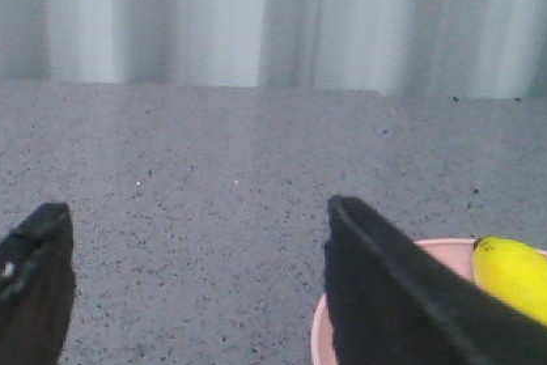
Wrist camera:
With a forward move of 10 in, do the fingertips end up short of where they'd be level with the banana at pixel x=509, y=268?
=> No
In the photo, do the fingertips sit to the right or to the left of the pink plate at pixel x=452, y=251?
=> Left
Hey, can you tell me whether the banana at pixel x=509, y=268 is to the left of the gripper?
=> No
